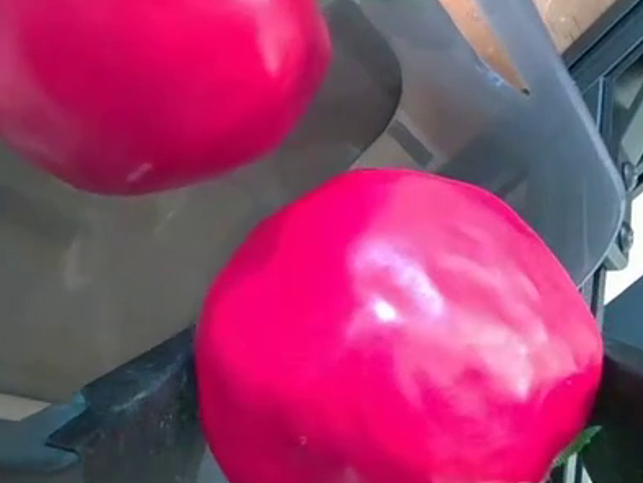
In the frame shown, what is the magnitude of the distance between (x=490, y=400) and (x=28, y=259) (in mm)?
145

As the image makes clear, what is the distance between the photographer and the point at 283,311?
0.08 m

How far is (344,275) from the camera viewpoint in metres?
0.08

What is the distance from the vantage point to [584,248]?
12.5 centimetres

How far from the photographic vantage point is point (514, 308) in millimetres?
78

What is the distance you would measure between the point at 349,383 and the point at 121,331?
0.14 m

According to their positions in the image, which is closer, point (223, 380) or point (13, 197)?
point (223, 380)

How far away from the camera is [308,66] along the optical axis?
0.264 ft

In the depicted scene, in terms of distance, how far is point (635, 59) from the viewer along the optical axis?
0.17 m

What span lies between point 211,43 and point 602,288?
0.14m

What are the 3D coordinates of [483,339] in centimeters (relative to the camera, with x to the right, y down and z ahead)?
(2.3, 1.4, 7.5)

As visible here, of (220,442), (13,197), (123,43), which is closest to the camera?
(123,43)

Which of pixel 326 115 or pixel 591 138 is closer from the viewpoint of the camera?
pixel 591 138

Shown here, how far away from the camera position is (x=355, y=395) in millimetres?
72

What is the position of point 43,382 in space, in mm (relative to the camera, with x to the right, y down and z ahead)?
(-102, 52, 197)

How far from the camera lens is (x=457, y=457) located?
0.07 m

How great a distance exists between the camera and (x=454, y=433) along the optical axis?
0.07 m

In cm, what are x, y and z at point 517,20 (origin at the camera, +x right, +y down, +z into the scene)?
(2.9, -3.2, 7.8)

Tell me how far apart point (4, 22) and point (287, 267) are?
0.152 feet

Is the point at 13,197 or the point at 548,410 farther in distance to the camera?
the point at 13,197

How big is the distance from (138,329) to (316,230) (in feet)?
0.45

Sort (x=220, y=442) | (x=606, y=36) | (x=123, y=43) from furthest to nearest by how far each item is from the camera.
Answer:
(x=606, y=36) > (x=220, y=442) > (x=123, y=43)

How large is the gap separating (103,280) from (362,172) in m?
0.12
